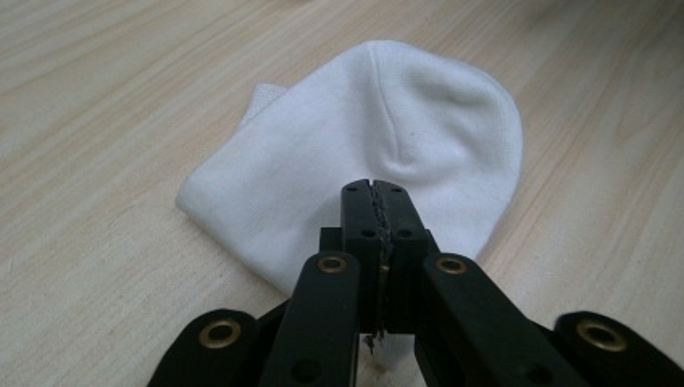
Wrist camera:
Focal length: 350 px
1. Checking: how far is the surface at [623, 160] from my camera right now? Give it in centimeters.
Estimated at 13.8 cm.
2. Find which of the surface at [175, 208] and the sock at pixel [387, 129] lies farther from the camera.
The surface at [175, 208] is the more distant one.
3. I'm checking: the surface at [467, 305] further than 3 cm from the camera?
yes
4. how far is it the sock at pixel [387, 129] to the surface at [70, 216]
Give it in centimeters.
I'd say 10.5 cm.
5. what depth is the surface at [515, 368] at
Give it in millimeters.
Depth: 47 mm.
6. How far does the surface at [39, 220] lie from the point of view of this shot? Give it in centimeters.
Roughly 11.1 cm from the viewpoint.
